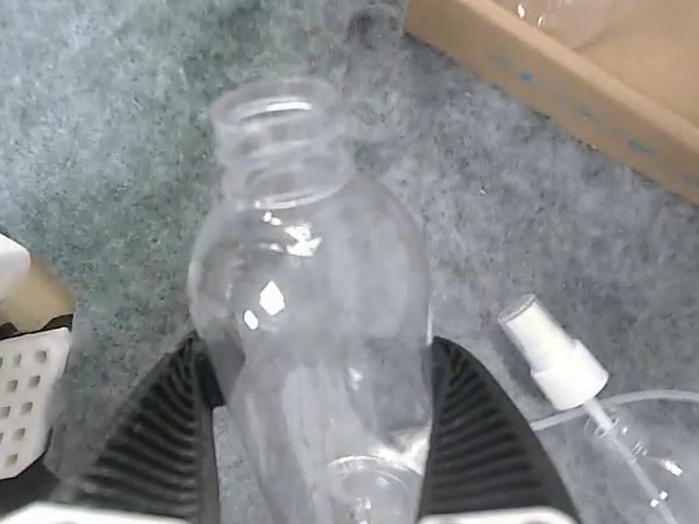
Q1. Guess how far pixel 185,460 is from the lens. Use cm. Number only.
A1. 9.4

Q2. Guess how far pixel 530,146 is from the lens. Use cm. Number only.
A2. 22.1

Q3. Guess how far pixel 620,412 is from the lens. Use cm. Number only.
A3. 22.6

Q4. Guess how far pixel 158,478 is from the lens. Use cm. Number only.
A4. 9.0

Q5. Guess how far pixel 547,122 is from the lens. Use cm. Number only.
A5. 22.1

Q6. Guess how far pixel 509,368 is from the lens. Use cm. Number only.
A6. 22.6

